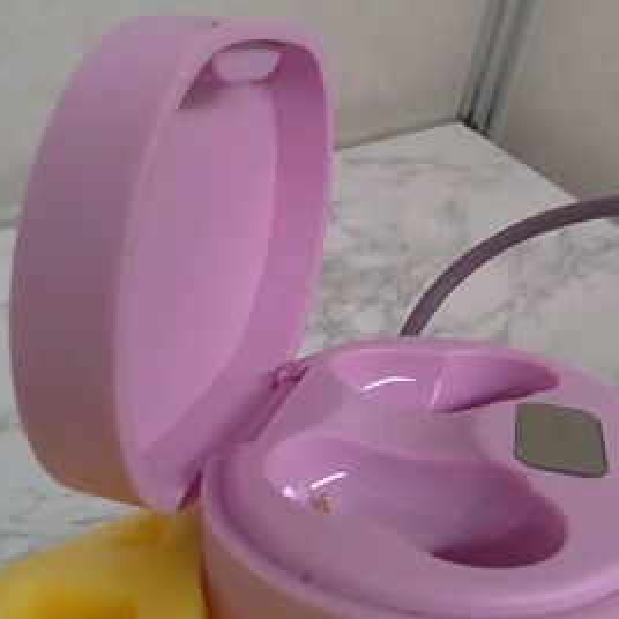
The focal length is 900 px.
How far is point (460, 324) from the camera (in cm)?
65.8
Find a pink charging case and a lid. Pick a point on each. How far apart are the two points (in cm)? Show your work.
Pink charging case: pixel (442, 523), depth ≈ 7.6 cm
Lid: pixel (181, 181), depth ≈ 8.6 cm
Offset across the image ≈ 3.9 cm
Depth offset = 8.6 − 7.6 = 1.0 cm
Total distance = √(offset across the image² + depth offset²) = √(3.9² + 1.0²) = 4.0 cm
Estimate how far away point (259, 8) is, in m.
0.70
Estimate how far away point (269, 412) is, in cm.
8.6
